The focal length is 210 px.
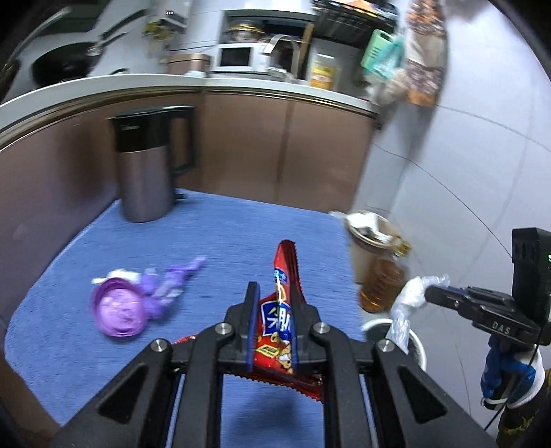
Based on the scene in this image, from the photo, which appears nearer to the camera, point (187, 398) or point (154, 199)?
point (187, 398)

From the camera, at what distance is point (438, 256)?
0.578 meters

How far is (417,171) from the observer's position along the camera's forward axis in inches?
29.31

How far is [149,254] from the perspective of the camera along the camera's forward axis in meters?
0.342

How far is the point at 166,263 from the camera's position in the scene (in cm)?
33.4

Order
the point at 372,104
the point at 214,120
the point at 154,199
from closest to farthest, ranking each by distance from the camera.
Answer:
1. the point at 154,199
2. the point at 372,104
3. the point at 214,120

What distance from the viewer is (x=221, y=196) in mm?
540

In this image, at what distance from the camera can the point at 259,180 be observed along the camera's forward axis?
1163 mm

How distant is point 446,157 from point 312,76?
107.8 cm

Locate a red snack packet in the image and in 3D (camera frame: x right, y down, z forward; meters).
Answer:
(284, 310), at (0.006, 0.040, 0.102)

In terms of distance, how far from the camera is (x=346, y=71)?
110.6 cm

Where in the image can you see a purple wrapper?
(172,283)

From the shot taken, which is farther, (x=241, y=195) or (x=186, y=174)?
(x=241, y=195)

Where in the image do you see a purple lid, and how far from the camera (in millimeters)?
(119, 312), 221 millimeters

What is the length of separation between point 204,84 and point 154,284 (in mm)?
997

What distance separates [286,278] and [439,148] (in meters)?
0.872

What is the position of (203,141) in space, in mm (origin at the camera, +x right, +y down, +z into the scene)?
(-381, -497, 1051)

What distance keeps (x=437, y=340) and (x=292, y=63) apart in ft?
5.448

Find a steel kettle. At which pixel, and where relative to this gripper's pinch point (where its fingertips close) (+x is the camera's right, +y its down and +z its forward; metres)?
[146, 165], offset (-0.257, -0.169, 0.232)

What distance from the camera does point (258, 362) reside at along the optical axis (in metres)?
0.084

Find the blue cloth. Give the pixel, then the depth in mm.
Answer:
[241,234], 425 mm

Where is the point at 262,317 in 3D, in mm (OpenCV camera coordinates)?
(-6, 47, 109)
